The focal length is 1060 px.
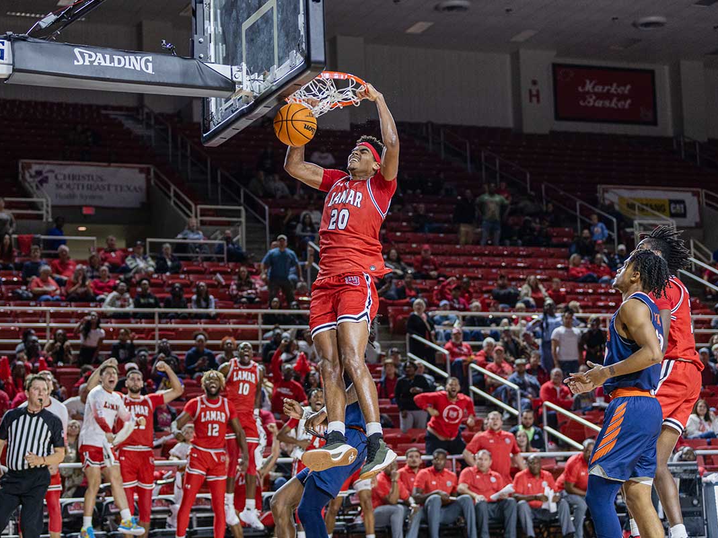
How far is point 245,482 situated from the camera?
1254 centimetres

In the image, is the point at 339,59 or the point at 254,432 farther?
the point at 339,59

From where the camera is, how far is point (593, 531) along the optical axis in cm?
1367

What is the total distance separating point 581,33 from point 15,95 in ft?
49.4

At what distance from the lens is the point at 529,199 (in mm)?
26344

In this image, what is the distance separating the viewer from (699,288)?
24.6 m

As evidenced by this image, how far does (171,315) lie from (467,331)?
4986mm

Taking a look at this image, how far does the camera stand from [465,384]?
16259 millimetres

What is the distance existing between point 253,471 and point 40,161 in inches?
515

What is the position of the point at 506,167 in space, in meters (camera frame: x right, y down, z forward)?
(3.95, -2.74, 28.53)

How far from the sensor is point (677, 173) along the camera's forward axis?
98.1 feet

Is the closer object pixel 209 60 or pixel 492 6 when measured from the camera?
pixel 209 60

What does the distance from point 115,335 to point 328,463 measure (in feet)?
35.8

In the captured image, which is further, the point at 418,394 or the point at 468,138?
the point at 468,138

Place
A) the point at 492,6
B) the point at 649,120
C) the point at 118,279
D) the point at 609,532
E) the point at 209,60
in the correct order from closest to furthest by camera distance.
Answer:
the point at 609,532, the point at 209,60, the point at 118,279, the point at 492,6, the point at 649,120

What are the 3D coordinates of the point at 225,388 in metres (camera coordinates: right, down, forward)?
(-1.64, 1.47, 13.06)

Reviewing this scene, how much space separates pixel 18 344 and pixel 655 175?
19.9 metres

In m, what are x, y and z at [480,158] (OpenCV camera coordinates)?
(3.28, -3.00, 28.78)

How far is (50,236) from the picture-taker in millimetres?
19234

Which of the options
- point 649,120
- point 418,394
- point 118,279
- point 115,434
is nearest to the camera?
point 115,434

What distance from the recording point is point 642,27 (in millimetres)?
28204

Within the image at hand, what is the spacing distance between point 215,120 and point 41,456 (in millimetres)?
4345

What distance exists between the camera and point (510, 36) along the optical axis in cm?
2920
